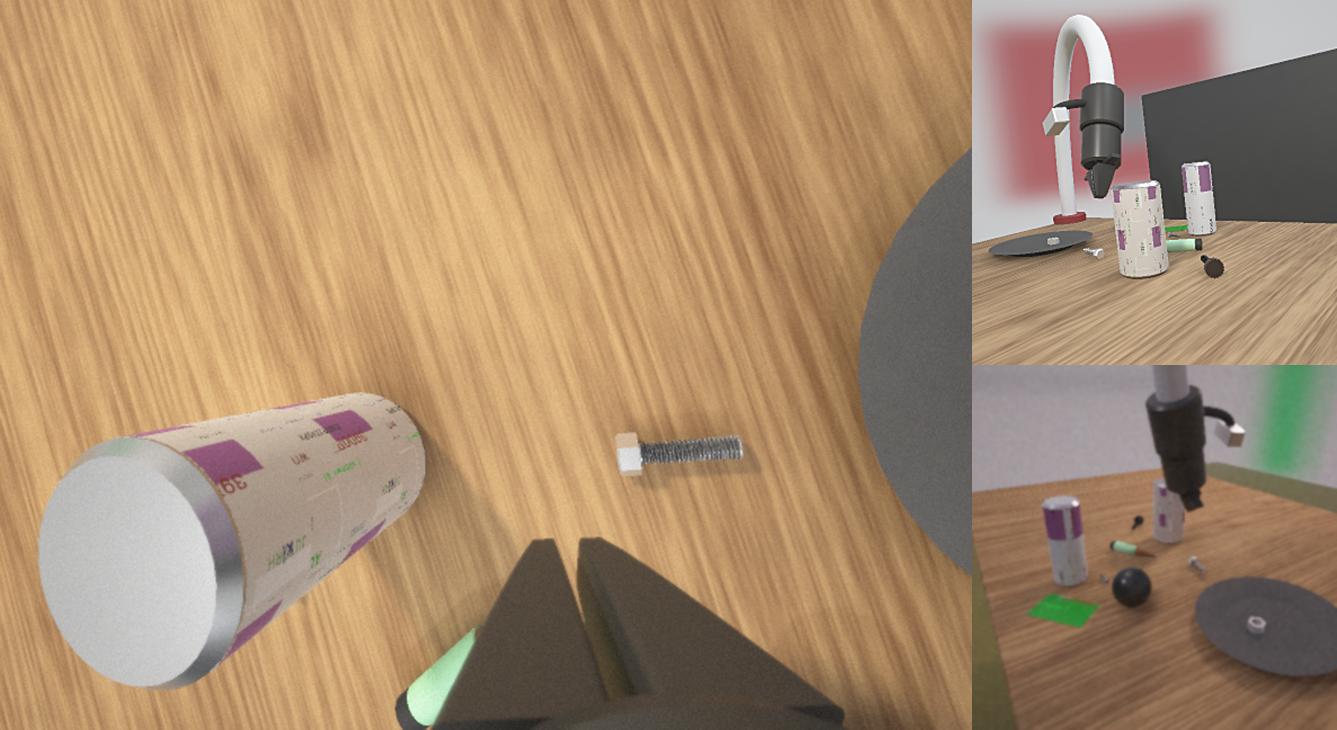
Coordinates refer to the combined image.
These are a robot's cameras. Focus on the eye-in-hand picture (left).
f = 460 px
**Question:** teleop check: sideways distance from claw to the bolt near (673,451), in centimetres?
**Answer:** Right: 5.9 centimetres.

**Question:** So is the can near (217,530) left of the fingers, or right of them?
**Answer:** Left.

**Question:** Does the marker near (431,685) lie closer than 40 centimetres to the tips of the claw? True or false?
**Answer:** True.

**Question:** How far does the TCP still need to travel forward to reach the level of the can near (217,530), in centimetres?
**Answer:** 0.6 centimetres.

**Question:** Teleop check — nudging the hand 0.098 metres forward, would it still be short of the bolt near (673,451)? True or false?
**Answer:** False.

